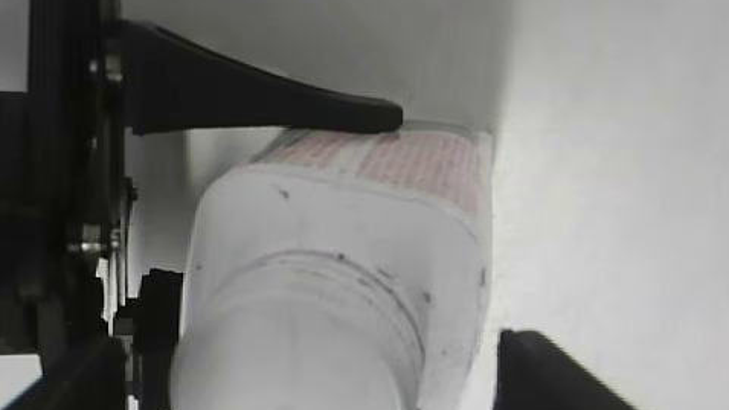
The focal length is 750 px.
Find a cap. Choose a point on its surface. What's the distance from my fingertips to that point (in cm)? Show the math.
Where the fingertips would meet: at (311, 388), depth ~ 12.1 cm
Cap: at (293, 404), depth ~ 10.6 cm
Ahead = object depth - fingertip depth = 10.6 - 12.1 = -1.5 cm
Right of the fingertips ~ -0.2 cm
Down from the fingertips ~ -0.1 cm
Total distance = sqrt(ahead**2 + right**2 + down**2) = sqrt((-1.5)**2 + (-0.2)**2 + (-0.1)**2) = 1.5 cm
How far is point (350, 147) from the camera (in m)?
0.155
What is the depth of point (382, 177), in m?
0.132
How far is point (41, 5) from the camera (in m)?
0.151
